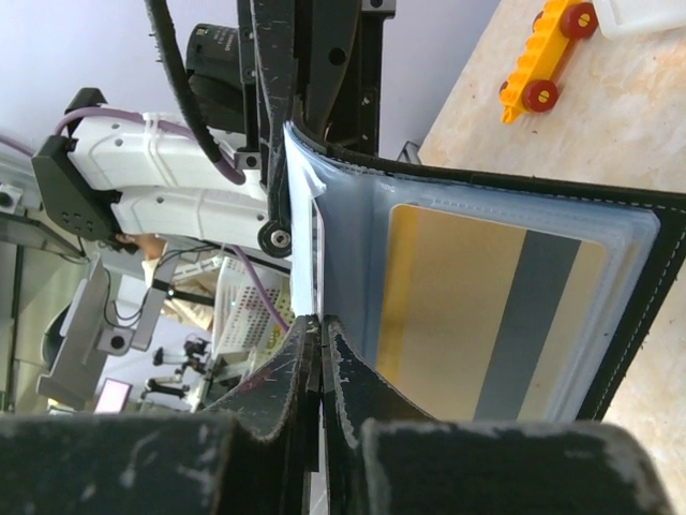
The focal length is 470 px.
[INFO] the spot at [28, 267] depth from viewpoint: 399.9 cm
[INFO] the yellow toy located at [545, 54] depth from viewpoint: 40.0 cm
[INFO] the spot at [575, 131] depth from viewpoint: 36.8 cm
[INFO] the spot at [638, 153] depth from viewpoint: 30.0 cm
[INFO] the spot at [624, 399] depth from viewpoint: 25.3 cm
[INFO] the spot at [226, 108] depth from viewpoint: 31.9 cm
